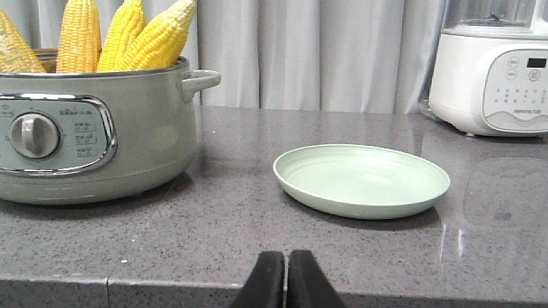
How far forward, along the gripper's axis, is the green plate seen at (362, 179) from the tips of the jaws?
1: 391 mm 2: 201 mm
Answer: 1
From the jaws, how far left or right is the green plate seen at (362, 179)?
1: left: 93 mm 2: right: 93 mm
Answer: 2
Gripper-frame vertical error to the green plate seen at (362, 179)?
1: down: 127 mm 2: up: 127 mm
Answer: 1
